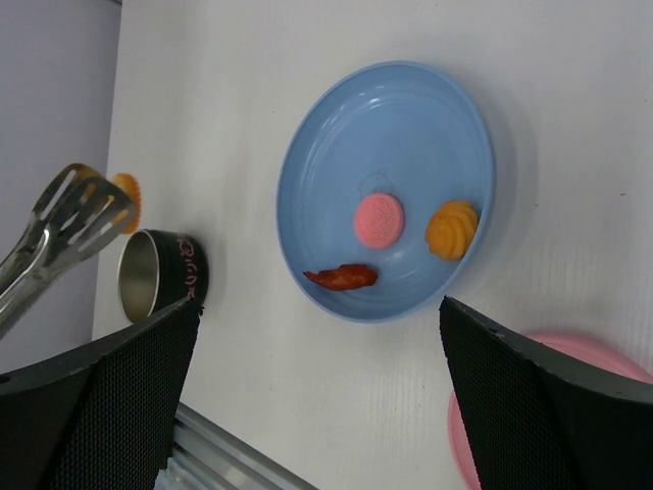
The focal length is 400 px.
[request] What's the left-right separation from the fingertips to the pink disc at pixel [380, 213]? (in cm)
[reply] right 4.6
[request] how far to the pink lid at pixel [586, 349] from the fingertips
(in cm)
[reply] 16.1
[request] How far must I push the gripper forward so the fingertips line up with the pink disc at pixel [380, 213]? (in cm)
[reply] 14.2
